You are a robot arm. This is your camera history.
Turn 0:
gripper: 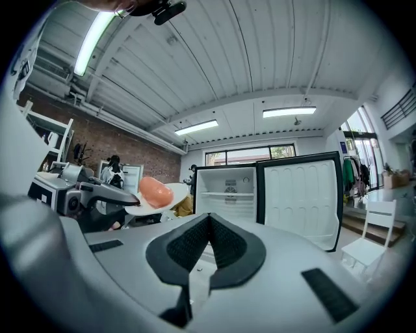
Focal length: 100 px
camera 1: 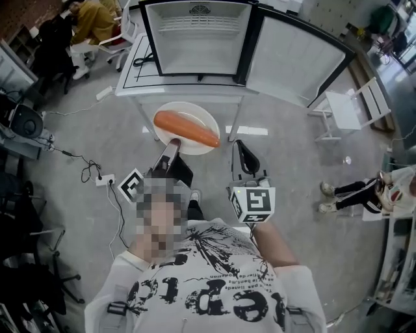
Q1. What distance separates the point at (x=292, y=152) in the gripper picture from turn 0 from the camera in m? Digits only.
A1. 2.99

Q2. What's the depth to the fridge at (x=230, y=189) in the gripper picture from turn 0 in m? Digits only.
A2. 0.75

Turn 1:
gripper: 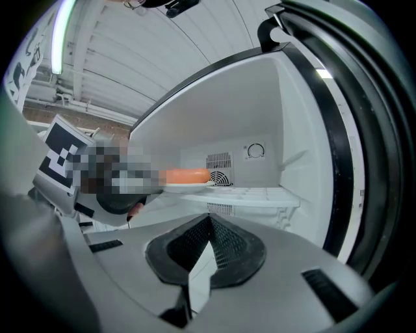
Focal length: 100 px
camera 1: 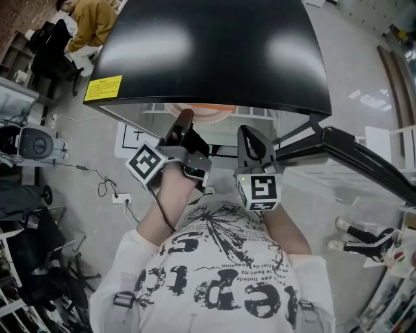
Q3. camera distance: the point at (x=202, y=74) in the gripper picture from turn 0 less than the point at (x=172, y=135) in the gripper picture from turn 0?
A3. yes

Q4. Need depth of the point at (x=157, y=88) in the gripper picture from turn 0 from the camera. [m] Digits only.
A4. 1.52

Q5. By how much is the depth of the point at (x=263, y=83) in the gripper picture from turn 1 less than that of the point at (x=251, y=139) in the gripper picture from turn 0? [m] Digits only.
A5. 3.19

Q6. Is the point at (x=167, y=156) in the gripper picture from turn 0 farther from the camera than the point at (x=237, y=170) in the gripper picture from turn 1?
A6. yes

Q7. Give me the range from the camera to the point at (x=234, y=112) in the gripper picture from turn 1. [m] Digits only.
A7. 0.17

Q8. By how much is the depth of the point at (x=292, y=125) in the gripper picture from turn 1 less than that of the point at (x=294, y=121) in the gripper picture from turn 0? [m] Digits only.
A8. 2.16

